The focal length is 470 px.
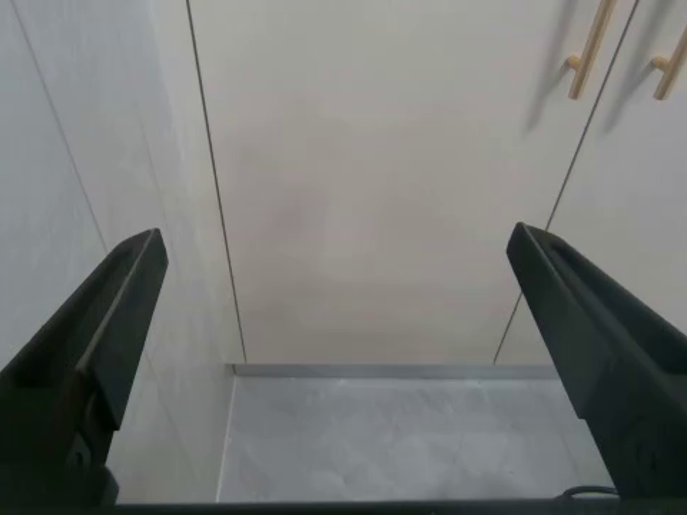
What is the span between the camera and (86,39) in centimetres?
25.9

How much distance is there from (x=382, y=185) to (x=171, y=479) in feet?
1.26

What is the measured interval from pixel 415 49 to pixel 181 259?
0.31 meters

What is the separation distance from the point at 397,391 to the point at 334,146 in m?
0.51

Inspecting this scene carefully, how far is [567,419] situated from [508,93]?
2.008ft

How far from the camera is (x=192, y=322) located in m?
0.53

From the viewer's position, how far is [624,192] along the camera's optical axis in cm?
58.2

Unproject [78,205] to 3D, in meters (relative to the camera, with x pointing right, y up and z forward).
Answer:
(-0.151, 0.030, 0.252)

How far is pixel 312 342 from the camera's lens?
28.35 inches

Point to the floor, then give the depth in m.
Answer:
[422, 428], 0.795 m

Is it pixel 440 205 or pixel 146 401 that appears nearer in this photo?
pixel 146 401

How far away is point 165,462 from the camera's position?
0.44 metres

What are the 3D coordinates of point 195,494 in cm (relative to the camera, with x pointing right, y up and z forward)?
(-18.3, -29.2, 55.3)

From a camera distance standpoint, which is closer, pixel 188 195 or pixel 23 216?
pixel 23 216

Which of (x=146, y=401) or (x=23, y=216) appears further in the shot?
(x=146, y=401)

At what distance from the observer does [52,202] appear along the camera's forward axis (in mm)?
226

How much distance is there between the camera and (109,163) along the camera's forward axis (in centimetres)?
29.2

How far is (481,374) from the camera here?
2.850 feet
